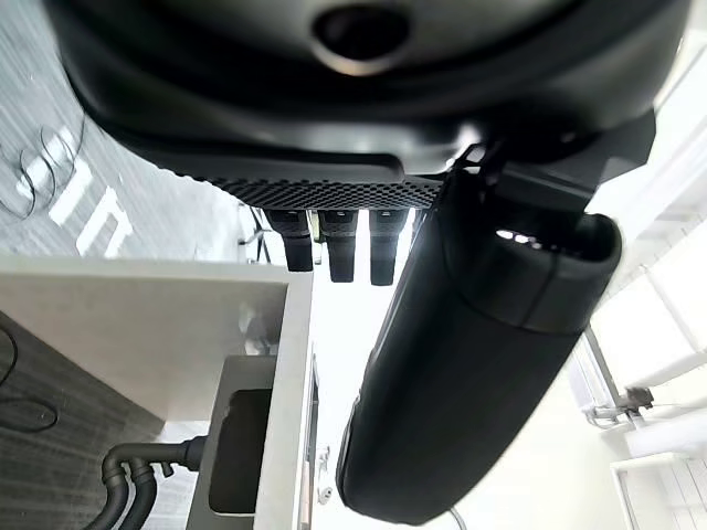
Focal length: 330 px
1. the depth at point 612,76? Answer in a sentence.
That's 42mm.
2. Under 21mm from the camera, point 277,39?
No
3. What distance is there between point 473,279 and point 277,39? Tell me briefly.
Close to 44mm.
4. Can you see whether point 388,452 or point 157,140 is farther from the camera? Answer in a sentence.
The more distant is point 388,452.
5. From the camera, how far is point 408,306? Tell me briefly.
67mm.
6. How far is point 408,306 to point 157,140? Tell me briefly.
Around 51mm.
7. Please report the distance between the lens and point 473,279. Tell me briefly.
56mm, roughly.
